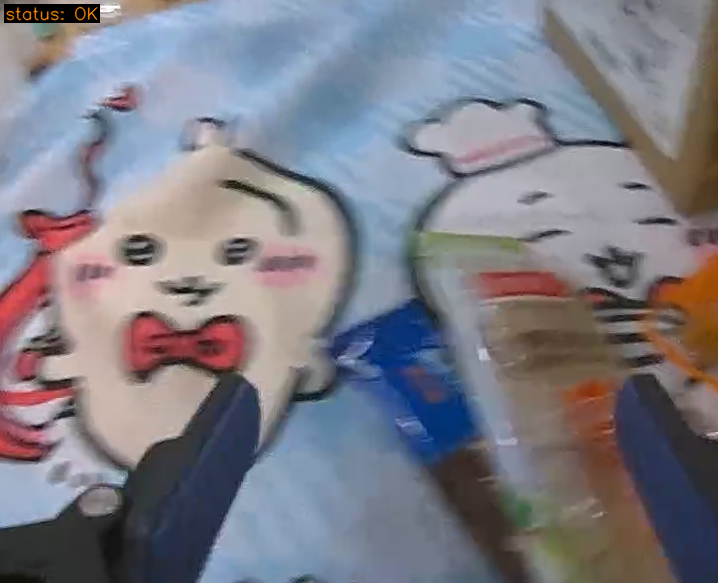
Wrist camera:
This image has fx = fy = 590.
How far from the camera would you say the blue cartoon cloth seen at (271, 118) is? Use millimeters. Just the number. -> 248
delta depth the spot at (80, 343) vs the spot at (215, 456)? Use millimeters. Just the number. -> 114
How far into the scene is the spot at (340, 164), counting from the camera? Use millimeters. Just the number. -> 245
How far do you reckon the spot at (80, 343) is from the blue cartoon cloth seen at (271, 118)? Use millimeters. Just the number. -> 126
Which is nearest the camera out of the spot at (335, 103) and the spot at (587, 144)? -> spot at (587, 144)
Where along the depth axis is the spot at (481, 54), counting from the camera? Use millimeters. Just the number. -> 282
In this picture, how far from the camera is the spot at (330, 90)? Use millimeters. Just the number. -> 261
